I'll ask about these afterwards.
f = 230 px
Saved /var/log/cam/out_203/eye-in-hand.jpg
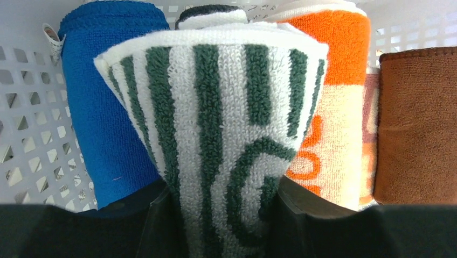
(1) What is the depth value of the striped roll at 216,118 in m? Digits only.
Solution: 0.074
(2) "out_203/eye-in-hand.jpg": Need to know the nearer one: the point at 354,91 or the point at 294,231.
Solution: point at 294,231
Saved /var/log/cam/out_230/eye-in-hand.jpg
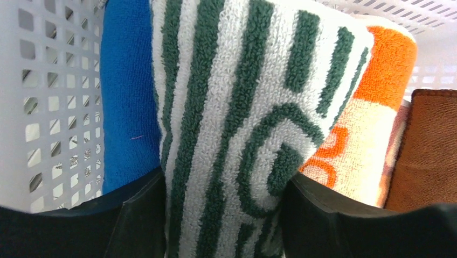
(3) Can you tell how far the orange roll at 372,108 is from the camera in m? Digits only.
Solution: 0.160
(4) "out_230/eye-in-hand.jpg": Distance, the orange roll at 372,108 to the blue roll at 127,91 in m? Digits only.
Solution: 0.158
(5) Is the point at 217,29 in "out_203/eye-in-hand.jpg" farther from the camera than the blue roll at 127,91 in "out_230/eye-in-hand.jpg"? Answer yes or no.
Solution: No
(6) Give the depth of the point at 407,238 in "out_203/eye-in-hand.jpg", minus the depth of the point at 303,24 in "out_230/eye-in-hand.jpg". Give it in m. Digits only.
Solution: -0.045
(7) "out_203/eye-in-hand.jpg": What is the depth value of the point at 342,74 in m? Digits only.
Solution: 0.170
